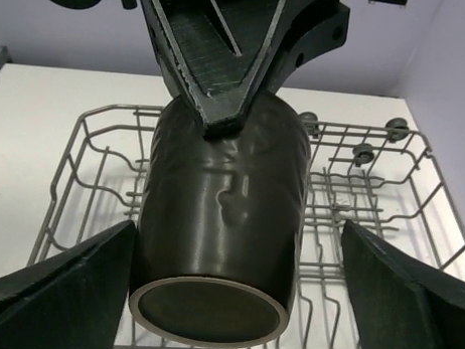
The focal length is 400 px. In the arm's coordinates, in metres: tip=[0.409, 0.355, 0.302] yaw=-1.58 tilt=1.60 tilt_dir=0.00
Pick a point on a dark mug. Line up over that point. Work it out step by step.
Dark mug: pixel (219, 238)
Going straight down, the gripper lands at: (237, 230)
Offset right in the picture ~ -0.008 m
Offset up in the picture ~ -0.024 m
Picture right, in the arm's axes = (cos(yaw), sin(yaw)) = (cos(-1.58), sin(-1.58)) = (-0.009, -1.000)
Picture up, in the arm's axes = (-sin(yaw), cos(yaw)) = (1.000, -0.009)
Move = offset right * picture right + offset up * picture up = -0.008 * (-0.009, -1.000) + (-0.024) * (1.000, -0.009) = (-0.024, 0.008) m
New position = tip + move = (0.409, 0.355) + (-0.024, 0.008) = (0.385, 0.363) m
Length of the move = sqrt((-0.024)**2 + 0.008**2) = 0.025 m
Already lined up (within 0.02 m)? 0.025 >= 0.02, so no
